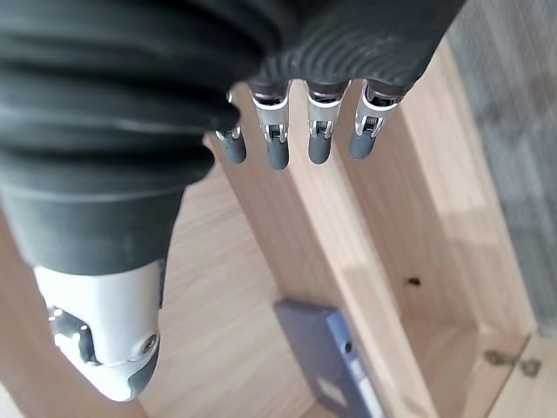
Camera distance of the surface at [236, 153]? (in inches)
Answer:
8 inches.
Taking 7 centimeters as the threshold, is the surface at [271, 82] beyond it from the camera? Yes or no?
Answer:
Yes.
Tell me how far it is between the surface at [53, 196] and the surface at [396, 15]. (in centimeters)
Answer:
It's about 8 centimeters.
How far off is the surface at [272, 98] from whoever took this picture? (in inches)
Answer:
I'd estimate 6 inches.
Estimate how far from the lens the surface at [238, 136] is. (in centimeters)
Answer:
I'd say 20 centimeters.
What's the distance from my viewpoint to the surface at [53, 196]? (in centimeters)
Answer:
About 5 centimeters from the camera.
